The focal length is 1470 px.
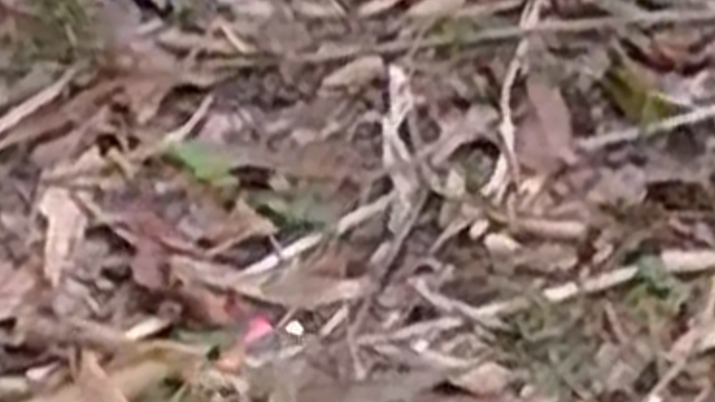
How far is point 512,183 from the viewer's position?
1.000m

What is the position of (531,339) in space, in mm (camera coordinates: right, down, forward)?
(102, 82, 887)

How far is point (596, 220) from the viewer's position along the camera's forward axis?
3.192 ft

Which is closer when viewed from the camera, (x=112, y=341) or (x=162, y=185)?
(x=112, y=341)

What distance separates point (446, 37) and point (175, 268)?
1.061ft

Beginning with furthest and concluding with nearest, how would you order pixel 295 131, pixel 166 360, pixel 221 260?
pixel 295 131, pixel 221 260, pixel 166 360

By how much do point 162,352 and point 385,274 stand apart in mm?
166

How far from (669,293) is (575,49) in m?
0.267

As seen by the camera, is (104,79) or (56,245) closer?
(56,245)

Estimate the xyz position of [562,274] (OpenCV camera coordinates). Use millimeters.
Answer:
(127, 45, 935)

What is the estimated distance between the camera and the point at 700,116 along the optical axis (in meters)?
1.072

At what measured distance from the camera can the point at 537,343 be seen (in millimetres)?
883

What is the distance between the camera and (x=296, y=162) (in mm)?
1027

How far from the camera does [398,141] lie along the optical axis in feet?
3.403

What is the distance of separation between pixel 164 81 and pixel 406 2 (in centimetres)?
21.0

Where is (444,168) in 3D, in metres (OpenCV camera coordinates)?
(0.059, -0.022, 1.014)

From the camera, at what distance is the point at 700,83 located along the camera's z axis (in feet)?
3.615

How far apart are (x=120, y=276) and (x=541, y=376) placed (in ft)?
0.878

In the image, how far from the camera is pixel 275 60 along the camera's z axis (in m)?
1.118

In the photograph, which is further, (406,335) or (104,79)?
(104,79)

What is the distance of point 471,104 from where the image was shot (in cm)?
106.7

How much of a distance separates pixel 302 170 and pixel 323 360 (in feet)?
0.669

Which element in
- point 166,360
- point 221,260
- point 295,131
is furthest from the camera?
point 295,131
